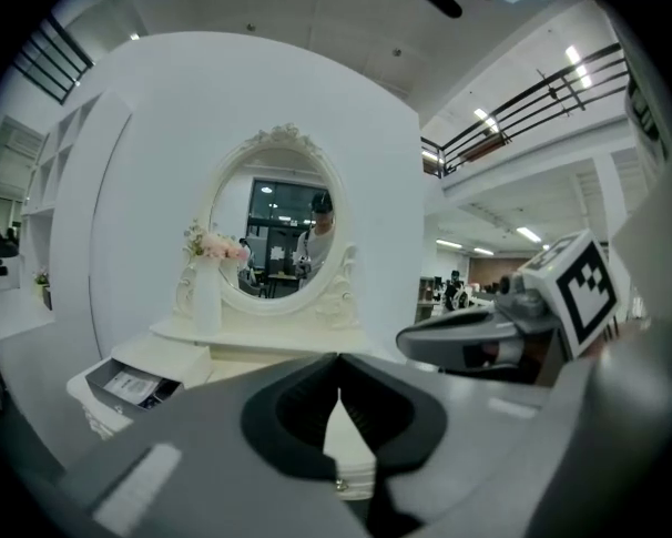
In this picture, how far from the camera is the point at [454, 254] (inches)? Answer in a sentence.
The point at [454, 254] sits 173.4 in from the camera.
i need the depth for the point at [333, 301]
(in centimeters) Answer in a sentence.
Measured from the camera, the point at [333, 301] is 58.6 cm away.
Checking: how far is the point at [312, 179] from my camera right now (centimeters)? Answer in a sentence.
In camera coordinates, the point at [312, 179] has a depth of 60.3 cm.
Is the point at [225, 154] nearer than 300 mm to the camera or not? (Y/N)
N
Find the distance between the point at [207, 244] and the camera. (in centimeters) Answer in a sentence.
The distance from the camera to the point at [207, 244] is 40.6 cm.
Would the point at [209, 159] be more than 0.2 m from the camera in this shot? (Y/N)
Y
